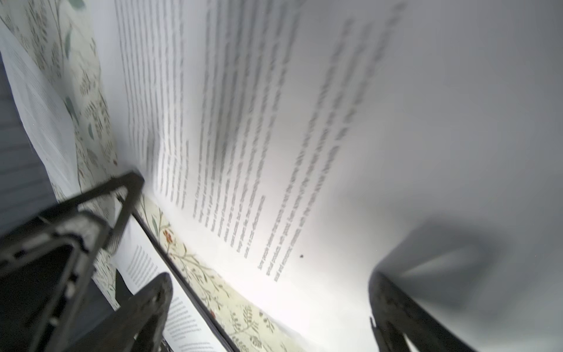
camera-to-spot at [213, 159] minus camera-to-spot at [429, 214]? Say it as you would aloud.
Five centimetres
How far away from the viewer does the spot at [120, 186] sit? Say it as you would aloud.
Eighteen centimetres
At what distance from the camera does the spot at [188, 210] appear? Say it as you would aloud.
Seventeen centimetres
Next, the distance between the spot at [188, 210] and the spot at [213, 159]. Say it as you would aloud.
Six centimetres
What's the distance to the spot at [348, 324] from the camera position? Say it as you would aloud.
Eleven centimetres
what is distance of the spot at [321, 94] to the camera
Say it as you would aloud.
Eight centimetres
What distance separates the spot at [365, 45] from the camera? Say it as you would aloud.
Seven centimetres
